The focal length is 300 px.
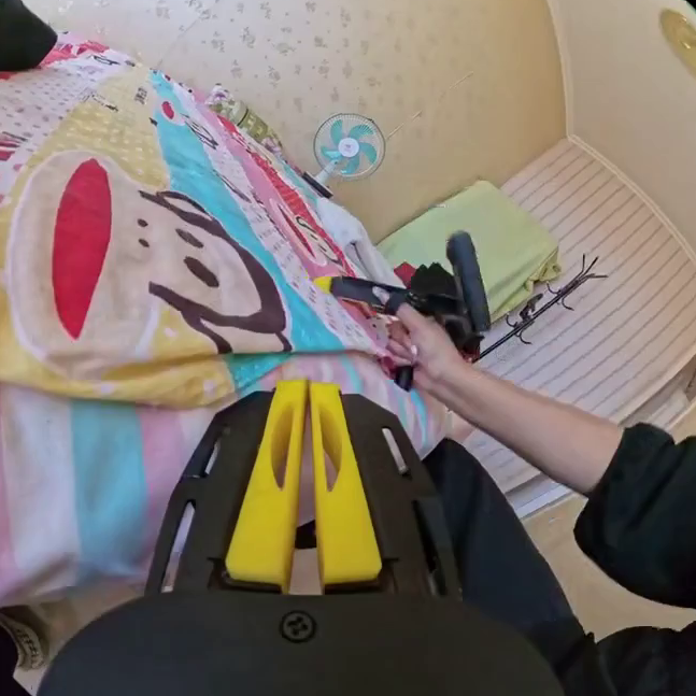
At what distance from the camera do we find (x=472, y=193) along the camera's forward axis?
8.340ft

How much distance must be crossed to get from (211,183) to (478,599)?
1.971ft

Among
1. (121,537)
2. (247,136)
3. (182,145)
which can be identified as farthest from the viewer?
(247,136)

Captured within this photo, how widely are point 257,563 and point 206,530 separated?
1.5 centimetres

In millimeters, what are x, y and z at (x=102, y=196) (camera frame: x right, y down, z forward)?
(-141, -98, 133)

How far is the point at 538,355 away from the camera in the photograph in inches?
96.06

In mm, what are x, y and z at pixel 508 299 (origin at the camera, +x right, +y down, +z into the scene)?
(1337, -428, 2370)

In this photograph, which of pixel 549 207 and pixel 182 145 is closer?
pixel 182 145

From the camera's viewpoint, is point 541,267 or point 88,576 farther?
point 541,267

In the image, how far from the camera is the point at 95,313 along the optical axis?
0.295 ft

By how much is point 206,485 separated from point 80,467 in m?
0.045

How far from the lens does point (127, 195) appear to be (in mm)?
154

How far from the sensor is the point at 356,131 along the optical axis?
1477 millimetres

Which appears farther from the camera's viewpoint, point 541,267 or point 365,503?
point 541,267

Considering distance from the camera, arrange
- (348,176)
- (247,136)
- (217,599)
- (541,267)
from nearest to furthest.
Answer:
(217,599), (247,136), (348,176), (541,267)

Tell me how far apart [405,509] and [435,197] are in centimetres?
298.5

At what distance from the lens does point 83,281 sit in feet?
0.304

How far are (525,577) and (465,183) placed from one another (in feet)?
9.966

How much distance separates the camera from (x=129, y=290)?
0.110 metres

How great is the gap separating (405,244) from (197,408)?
2762 millimetres

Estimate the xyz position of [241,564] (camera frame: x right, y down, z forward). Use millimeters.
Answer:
(-23, 48, 54)

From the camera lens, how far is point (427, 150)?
6.873ft

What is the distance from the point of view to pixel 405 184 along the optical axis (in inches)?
91.25
